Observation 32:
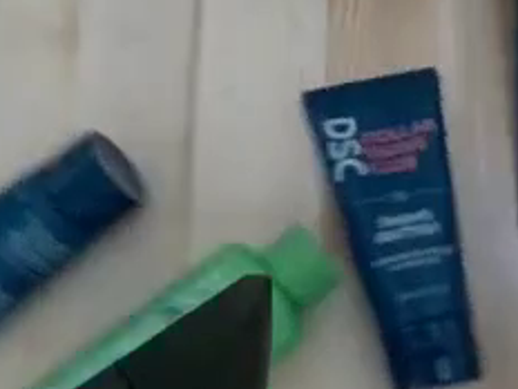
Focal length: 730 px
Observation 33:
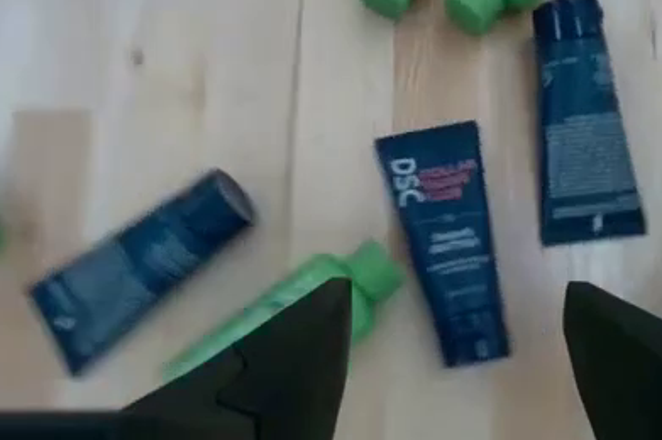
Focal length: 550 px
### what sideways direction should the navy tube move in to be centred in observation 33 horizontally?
left

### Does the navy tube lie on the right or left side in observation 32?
right

